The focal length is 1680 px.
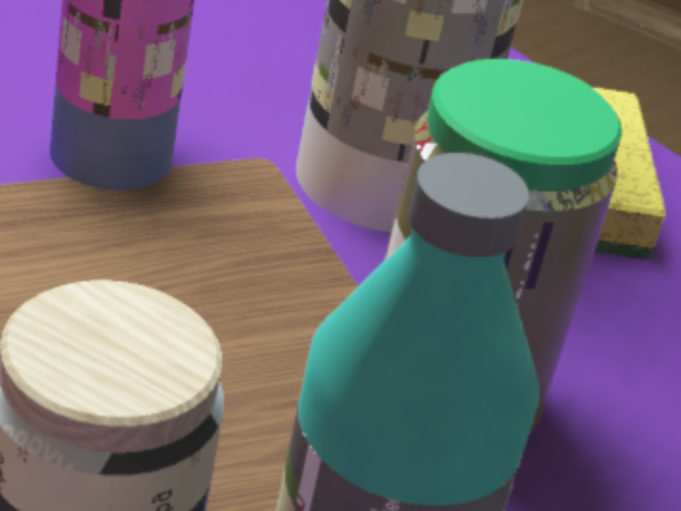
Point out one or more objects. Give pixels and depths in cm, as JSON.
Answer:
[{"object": "jar", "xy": [98, 460], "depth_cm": 51.8}, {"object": "bottle", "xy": [402, 446], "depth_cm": 45.9}]

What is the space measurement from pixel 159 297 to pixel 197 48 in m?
0.371

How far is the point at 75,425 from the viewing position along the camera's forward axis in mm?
510

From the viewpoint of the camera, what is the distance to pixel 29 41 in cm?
88.5

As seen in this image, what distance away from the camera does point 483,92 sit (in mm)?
627

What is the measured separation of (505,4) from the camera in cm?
74.4

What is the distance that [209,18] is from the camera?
93.9 centimetres

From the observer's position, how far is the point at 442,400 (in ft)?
1.497

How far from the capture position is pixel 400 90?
754 mm

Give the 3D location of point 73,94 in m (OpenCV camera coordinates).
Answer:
(-0.122, -0.074, 0.765)

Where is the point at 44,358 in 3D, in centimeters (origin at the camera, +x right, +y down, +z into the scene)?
(-9.3, 3.3, 52.5)

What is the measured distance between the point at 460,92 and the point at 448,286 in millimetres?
187

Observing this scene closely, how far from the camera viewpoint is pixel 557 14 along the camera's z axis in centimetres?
246.2

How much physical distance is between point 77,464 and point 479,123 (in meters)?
0.196
